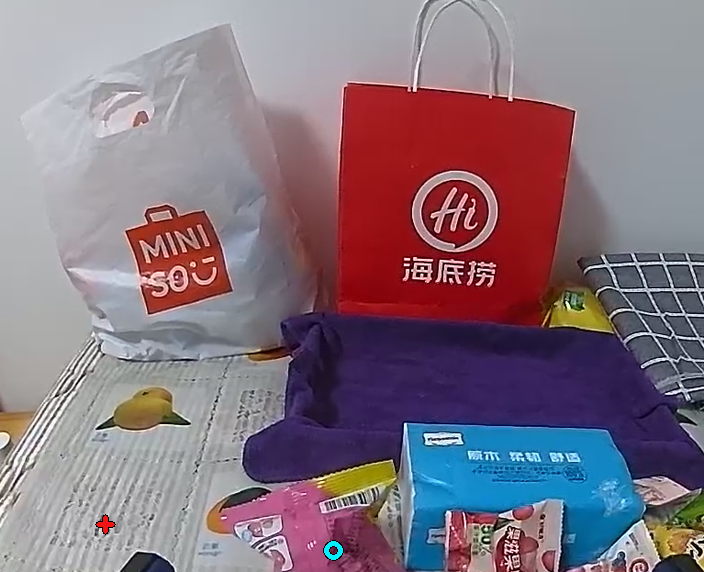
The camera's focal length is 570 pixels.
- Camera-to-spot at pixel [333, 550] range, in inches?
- Maybe 10.8 in.
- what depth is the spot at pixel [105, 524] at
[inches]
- I'd estimate 13.8 in.
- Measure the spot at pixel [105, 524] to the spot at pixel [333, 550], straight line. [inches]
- The distance is about 7.4 in.
